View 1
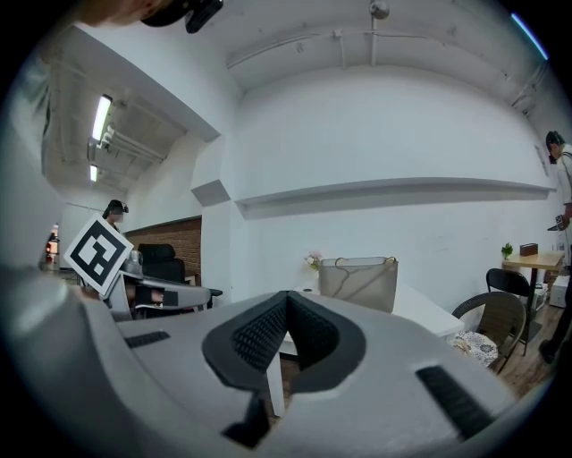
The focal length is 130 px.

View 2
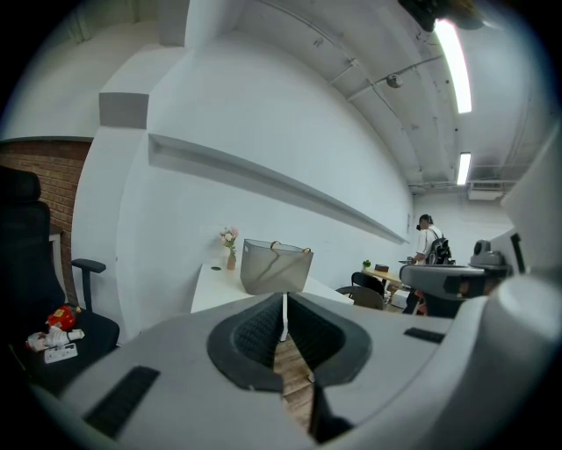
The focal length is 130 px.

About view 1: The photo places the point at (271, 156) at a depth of 1.08 meters.
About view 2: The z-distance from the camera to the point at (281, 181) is 1.07 meters.
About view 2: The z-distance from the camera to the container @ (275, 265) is 0.62 meters.
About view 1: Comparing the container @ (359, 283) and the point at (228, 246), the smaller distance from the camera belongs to the container @ (359, 283).
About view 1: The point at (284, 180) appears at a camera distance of 1.00 meters.
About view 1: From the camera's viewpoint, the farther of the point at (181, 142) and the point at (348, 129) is the point at (181, 142).
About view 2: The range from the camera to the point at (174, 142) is 0.60 meters.
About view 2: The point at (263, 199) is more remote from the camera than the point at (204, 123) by 0.40 meters.
